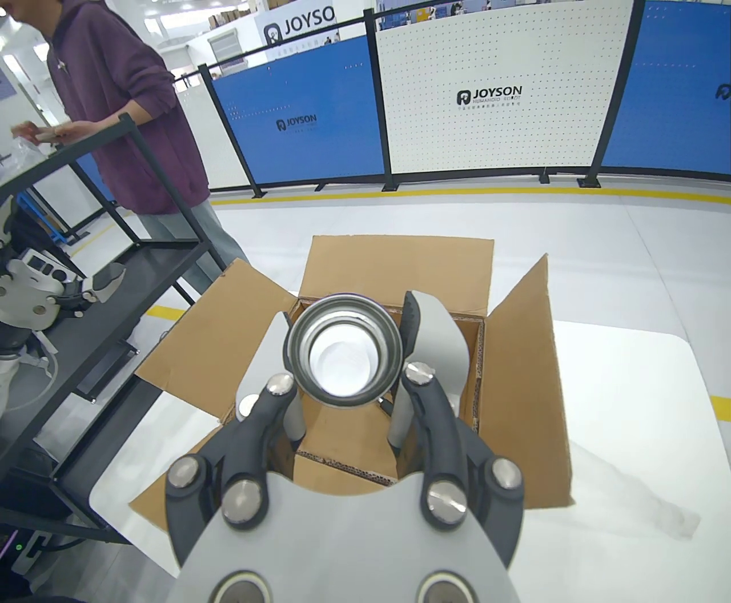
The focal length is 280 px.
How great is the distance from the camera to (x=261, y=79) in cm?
206.3

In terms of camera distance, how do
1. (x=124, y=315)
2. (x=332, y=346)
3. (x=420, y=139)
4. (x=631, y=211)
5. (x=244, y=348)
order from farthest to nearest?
1. (x=420, y=139)
2. (x=631, y=211)
3. (x=124, y=315)
4. (x=244, y=348)
5. (x=332, y=346)

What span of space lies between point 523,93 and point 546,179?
0.637 metres

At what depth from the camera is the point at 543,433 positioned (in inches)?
7.46

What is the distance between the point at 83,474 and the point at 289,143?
2524mm

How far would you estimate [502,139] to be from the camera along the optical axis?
6.172 ft

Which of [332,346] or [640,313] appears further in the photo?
[640,313]

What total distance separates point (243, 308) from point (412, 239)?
0.278 metres

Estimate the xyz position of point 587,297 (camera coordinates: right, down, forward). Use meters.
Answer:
(1.110, -0.038, 1.244)

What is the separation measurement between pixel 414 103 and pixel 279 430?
2.395 m

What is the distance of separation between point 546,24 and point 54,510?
3293 millimetres

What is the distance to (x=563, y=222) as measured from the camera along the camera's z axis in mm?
1629

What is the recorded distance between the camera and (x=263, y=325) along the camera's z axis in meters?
0.419

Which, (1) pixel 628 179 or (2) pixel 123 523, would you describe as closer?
(2) pixel 123 523

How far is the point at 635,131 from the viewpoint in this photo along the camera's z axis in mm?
1528

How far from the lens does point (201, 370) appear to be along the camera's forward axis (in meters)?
0.352

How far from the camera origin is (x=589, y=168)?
5.936 feet

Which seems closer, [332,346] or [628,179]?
[332,346]

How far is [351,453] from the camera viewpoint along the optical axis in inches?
17.02

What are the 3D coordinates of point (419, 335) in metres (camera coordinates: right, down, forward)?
(0.022, 0.010, 0.092)

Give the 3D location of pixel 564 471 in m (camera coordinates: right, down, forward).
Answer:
(0.128, 0.100, 0.159)

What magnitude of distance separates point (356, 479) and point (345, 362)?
24.7 centimetres

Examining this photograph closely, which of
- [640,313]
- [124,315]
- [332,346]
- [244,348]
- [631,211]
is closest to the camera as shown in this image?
[332,346]
